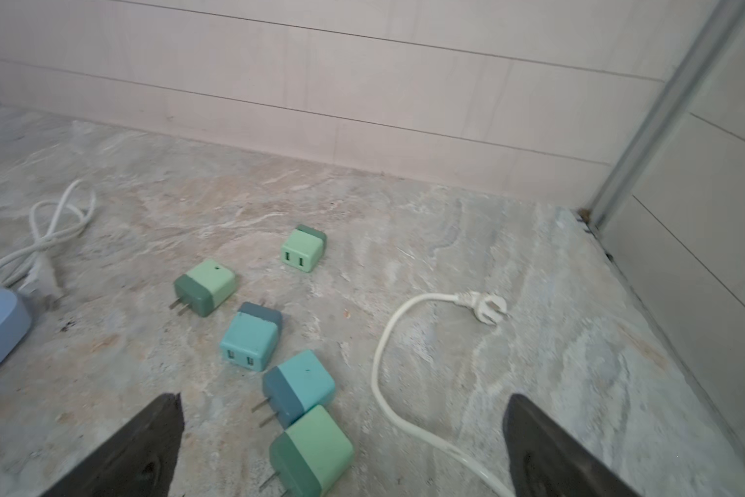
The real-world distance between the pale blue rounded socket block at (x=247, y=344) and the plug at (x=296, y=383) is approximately 5.4 centimetres.
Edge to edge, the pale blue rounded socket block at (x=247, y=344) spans 4.3 centimetres.
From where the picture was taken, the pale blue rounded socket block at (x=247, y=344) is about 28.0 centimetres away.
